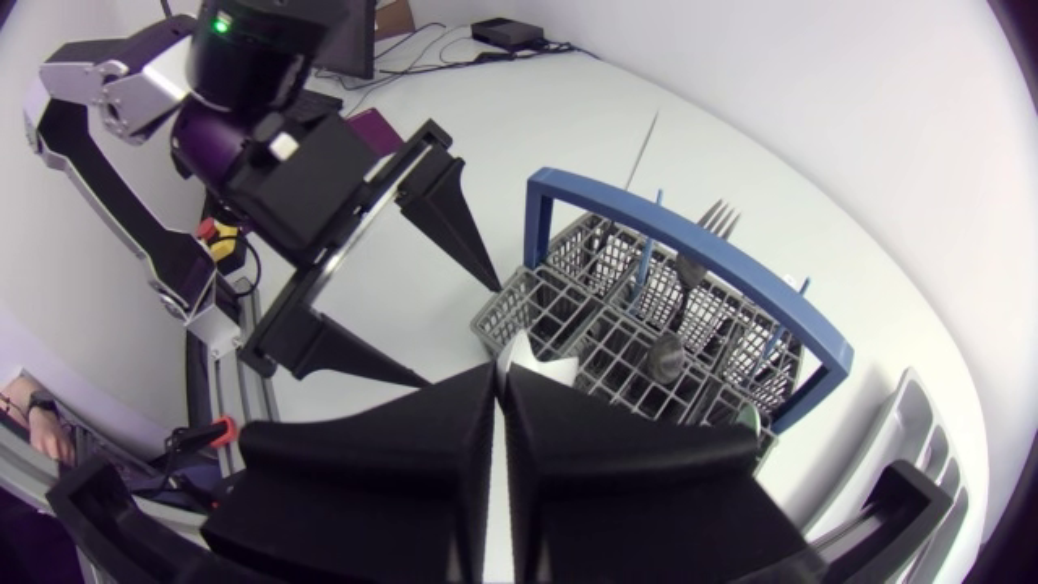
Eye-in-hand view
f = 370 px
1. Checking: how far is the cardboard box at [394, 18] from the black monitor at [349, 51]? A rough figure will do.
1.35 metres
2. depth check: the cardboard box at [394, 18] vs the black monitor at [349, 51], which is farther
the cardboard box
